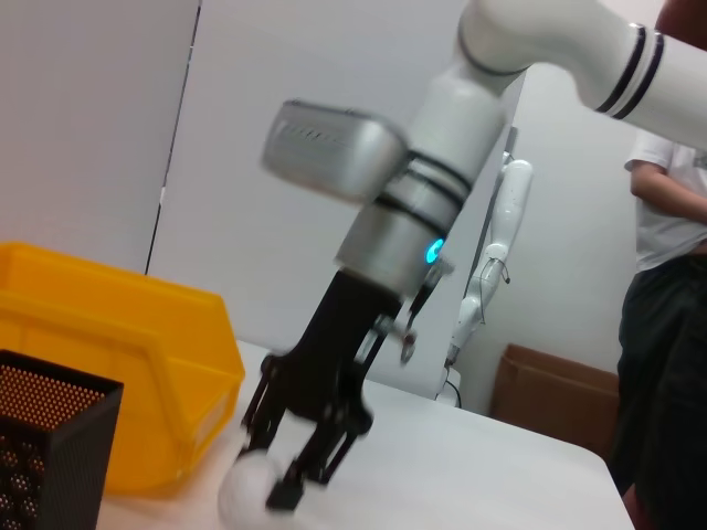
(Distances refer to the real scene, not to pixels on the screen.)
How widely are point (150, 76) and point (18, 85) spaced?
21.1 cm

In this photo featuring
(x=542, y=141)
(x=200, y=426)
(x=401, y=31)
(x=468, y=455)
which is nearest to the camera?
(x=200, y=426)

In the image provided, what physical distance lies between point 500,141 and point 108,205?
1.475ft

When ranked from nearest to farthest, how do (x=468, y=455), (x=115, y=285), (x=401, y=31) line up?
(x=115, y=285)
(x=468, y=455)
(x=401, y=31)

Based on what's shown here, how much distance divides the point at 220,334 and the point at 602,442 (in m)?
2.147

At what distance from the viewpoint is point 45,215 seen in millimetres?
638

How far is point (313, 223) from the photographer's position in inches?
32.70

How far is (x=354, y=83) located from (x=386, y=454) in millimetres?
432

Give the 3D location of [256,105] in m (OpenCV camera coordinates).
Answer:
(-0.108, -0.198, 0.821)

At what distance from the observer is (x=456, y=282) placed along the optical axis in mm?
813

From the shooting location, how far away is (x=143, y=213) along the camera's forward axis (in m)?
0.821

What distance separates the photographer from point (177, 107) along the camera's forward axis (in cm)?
83.2

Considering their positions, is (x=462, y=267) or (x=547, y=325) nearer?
(x=462, y=267)

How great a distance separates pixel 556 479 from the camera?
2.169ft

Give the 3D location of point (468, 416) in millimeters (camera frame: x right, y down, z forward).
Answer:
(142, 173, 781)

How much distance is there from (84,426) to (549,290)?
2599 mm

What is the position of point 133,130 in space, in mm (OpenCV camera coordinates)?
(-234, -151, 746)

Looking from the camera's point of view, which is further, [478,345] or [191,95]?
[478,345]

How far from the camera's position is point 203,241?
0.854m

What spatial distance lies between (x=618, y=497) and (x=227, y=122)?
599mm

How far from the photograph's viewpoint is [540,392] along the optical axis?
7.878ft

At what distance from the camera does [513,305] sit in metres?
2.764

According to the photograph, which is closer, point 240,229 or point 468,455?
point 468,455
